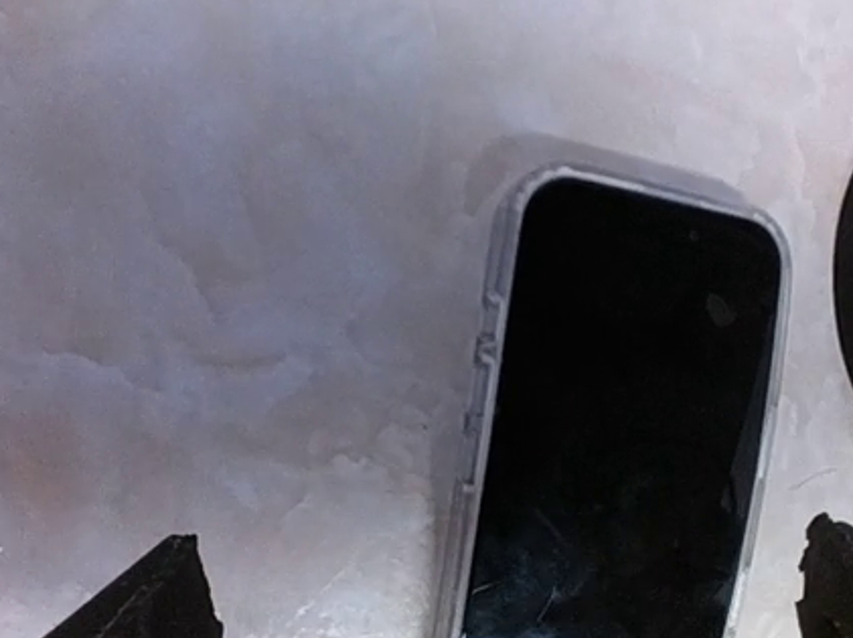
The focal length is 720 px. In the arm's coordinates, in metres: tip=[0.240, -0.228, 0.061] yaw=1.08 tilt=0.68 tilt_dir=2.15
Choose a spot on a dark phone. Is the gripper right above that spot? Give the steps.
Dark phone: at (639, 349)
Going straight down, the gripper lands at: (414, 496)
Gap right in the picture ≈ 0.048 m
Gap up in the picture ≈ 0.030 m
Picture right, in the arm's axes = (cos(yaw), sin(yaw)) = (cos(1.08), sin(1.08)) = (0.471, 0.882)
Picture up, in the arm's axes = (-sin(yaw), cos(yaw)) = (-0.882, 0.471)
Move = gap right × picture right + gap up × picture up = 0.048 × (0.471, 0.882) + 0.030 × (-0.882, 0.471) = (-0.004, 0.056) m
Target = tip + move = (0.240, -0.228) + (-0.004, 0.056) = (0.236, -0.172) m
Length of the move = √((-0.004)² + 0.056²) = 0.056 m
Lined up (within 0.02 m)? 0.056 ≥ 0.02, so no
